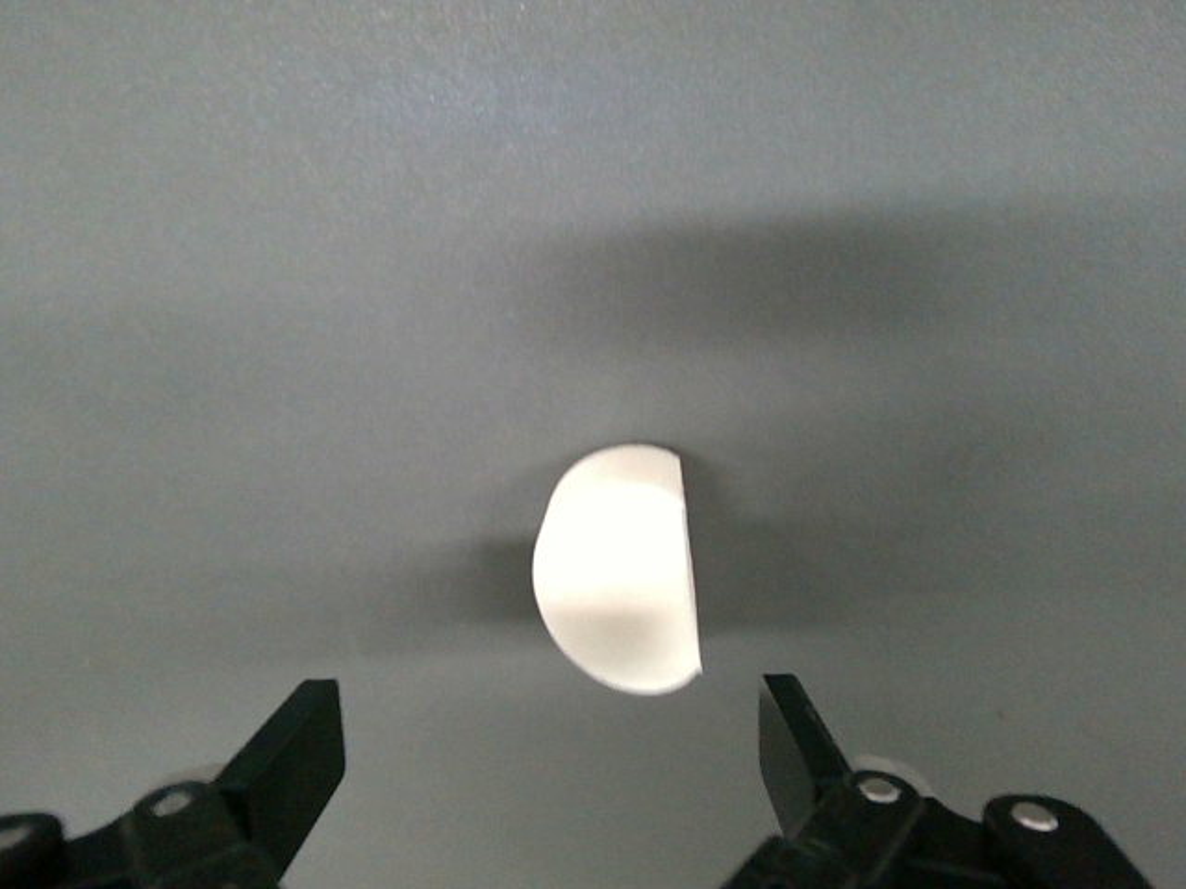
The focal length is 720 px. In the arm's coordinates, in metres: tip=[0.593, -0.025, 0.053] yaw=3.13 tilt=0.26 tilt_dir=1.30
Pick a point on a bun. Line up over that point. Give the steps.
Bun: at (619, 571)
Going straight down, the gripper lands at: (568, 640)
Error right in the image ≈ 0.014 m
Error up in the image ≈ 0.020 m
Image right, in the arm's axes = (cos(yaw), sin(yaw)) = (cos(3.13), sin(3.13)) = (-1.000, 0.012)
Image up, in the arm's axes = (-sin(yaw), cos(yaw)) = (-0.012, -1.000)
Move = error right × image right + error up × image up = 0.014 × (-1.000, 0.012) + 0.020 × (-0.012, -1.000) = (-0.014, -0.020) m
Goal = tip + move = (0.593, -0.025) + (-0.014, -0.020) = (0.579, -0.045) m
Length of the move = √((-0.014)² + (-0.020)²) = 0.024 m
Already lined up (within 0.02 m)? 0.024 ≥ 0.02, so no
